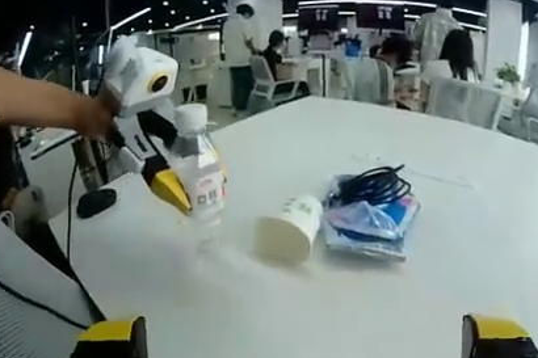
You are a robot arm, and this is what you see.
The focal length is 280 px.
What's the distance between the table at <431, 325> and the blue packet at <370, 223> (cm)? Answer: 15.8
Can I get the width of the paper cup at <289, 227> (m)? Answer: 0.069
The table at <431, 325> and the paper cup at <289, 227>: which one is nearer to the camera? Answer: table
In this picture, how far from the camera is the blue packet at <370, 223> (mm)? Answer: 362
